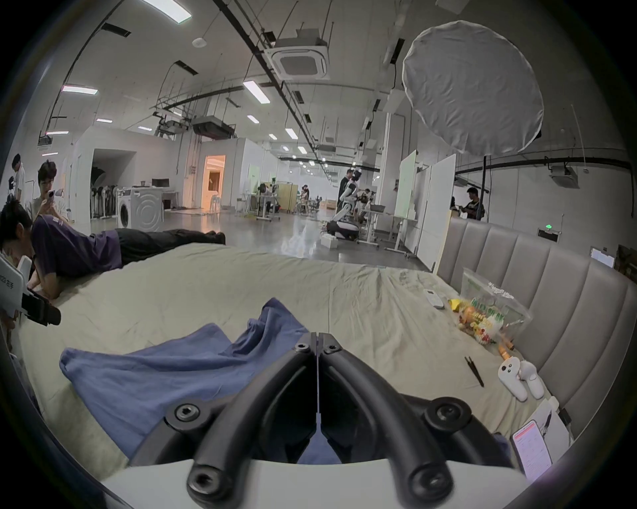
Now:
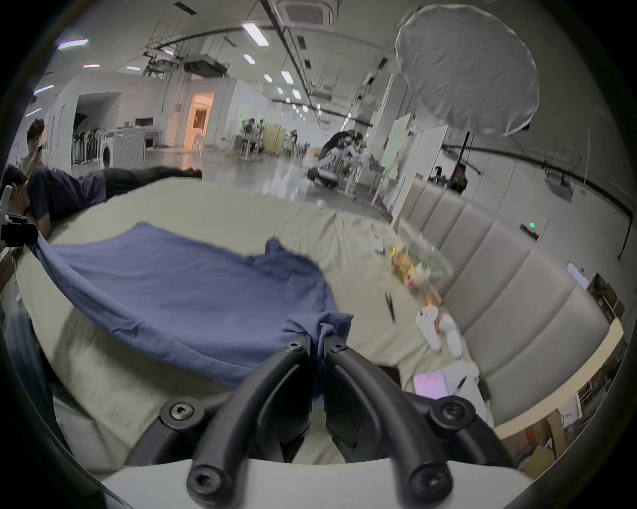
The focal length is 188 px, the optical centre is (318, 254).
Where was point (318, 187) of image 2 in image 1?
[340, 240]
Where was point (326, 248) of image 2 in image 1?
[390, 317]
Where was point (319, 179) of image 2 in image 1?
[340, 232]
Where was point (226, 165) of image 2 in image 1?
[245, 226]
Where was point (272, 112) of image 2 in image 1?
[282, 170]
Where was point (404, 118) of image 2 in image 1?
[411, 156]
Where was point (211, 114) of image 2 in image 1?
[224, 175]
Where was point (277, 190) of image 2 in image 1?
[296, 247]
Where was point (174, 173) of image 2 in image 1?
[196, 238]
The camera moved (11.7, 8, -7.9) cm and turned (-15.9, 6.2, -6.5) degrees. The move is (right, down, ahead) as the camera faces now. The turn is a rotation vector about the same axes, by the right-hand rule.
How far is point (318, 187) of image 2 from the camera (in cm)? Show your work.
Same point in image 1: (340, 240)
Lens distortion: small
With the camera's turn undone = (340, 240) rotated by (15.9, -6.2, 6.5) degrees = (325, 187)
Disparity in x = 325 - 318 = 7 px, too small to triangulate
Depth: about 381.1 cm
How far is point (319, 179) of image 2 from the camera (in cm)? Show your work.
Same point in image 1: (340, 232)
Lens distortion: small
With the camera's turn undone = (340, 232) rotated by (15.9, -6.2, 6.5) degrees = (326, 178)
Disparity in x = 326 - 319 = 7 px, too small to triangulate
Depth: about 375.1 cm
